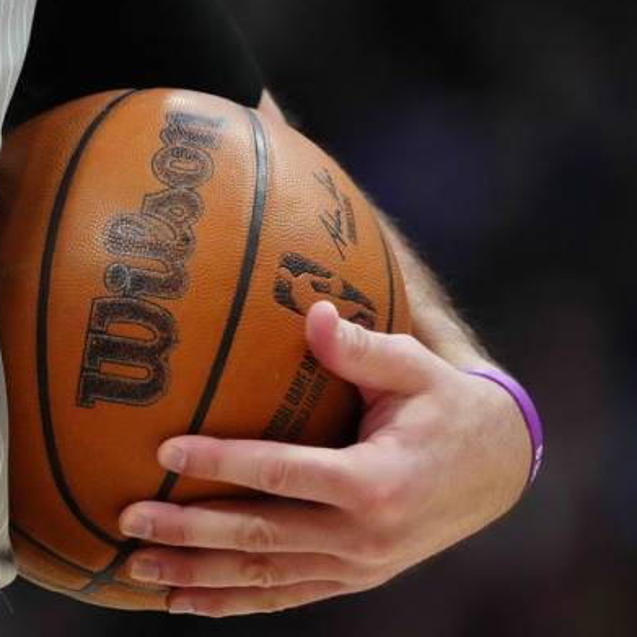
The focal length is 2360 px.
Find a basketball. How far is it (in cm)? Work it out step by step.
Pixel: (165, 310)
Opposite edges: (52, 588), (248, 109)
Size in the image = √((248 − 52)² + (588 − 109)²) = 518 px
Actual size ≈ 22.9 cm
Distance = focal length × actual size ÷ size in the image = 2360 × 22.9 ÷ 518 = 104.3 cm
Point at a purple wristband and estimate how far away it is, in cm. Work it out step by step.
Pixel: (525, 412)
Opposite edges: (494, 369), (538, 473)
Size in the image = √((538 − 494)² + (473 − 369)²) = 113 px
Actual size ≈ 5.5 cm
Distance = focal length × actual size ÷ size in the image = 2360 × 5.5 ÷ 113 = 114.9 cm
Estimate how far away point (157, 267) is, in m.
1.029
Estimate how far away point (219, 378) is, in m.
1.030
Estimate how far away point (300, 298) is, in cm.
104.9
